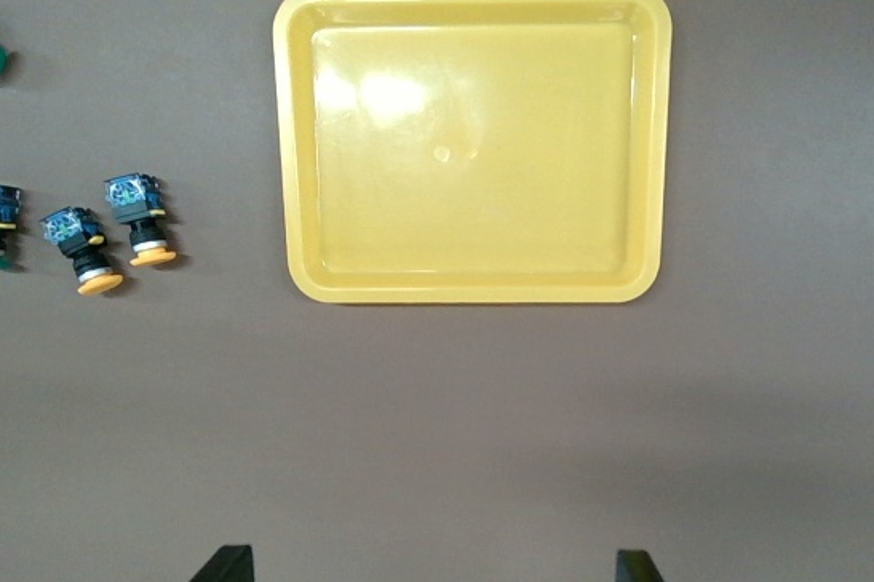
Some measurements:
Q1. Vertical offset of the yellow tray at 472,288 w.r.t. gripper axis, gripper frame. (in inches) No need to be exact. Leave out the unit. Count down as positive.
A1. -2

